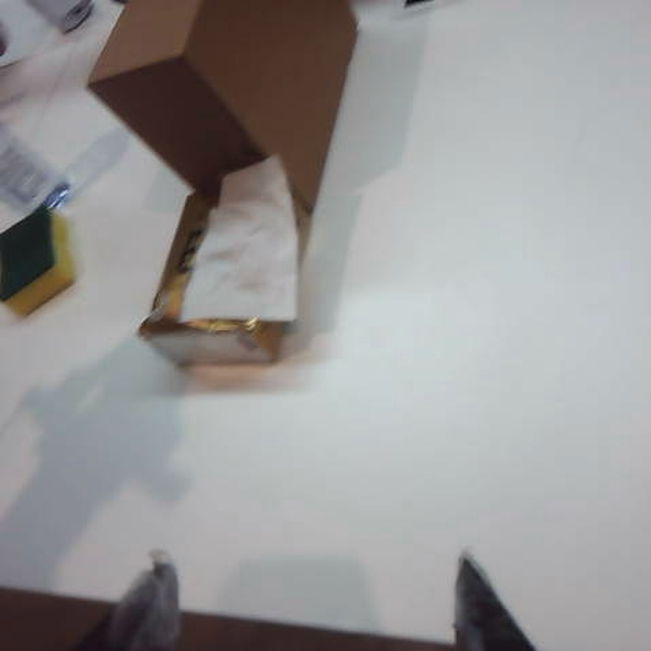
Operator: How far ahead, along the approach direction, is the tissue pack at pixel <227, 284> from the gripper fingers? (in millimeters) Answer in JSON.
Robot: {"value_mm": 345}
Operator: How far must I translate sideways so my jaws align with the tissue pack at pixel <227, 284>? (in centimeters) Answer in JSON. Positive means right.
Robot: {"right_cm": -11.0}
